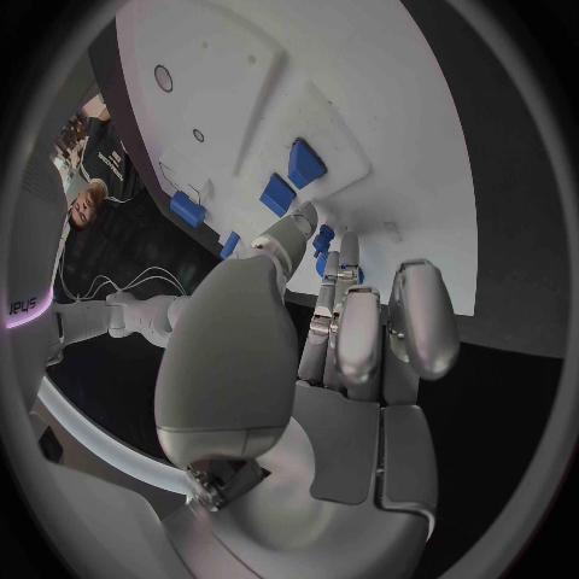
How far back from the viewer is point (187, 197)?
0.761 ft

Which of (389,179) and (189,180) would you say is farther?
(189,180)

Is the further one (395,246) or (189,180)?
(189,180)

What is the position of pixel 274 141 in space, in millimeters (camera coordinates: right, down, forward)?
(-11, -76, 88)

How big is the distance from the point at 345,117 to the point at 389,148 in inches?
1.04

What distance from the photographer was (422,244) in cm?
9.9

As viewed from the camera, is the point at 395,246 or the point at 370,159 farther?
the point at 395,246

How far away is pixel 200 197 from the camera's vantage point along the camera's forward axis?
183 millimetres

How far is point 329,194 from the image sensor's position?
10.3cm

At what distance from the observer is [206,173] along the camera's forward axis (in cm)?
15.8

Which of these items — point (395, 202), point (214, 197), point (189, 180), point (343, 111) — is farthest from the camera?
point (214, 197)

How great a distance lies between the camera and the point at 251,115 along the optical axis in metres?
0.079

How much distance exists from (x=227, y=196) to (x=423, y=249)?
21.6 centimetres

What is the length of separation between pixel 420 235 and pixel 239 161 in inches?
6.11

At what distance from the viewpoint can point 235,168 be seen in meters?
0.133

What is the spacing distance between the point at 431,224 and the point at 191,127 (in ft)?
0.653

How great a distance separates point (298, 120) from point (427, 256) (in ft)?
0.398

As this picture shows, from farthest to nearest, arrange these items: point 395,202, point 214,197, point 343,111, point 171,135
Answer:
point 214,197
point 171,135
point 395,202
point 343,111

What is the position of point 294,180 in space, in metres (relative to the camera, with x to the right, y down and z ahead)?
(0.002, -0.050, 0.086)

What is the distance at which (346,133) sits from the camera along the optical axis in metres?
0.068

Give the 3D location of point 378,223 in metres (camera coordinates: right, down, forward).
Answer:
(0.066, -0.041, 0.111)

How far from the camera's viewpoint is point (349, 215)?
0.121m

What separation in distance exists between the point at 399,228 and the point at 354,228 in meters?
0.038
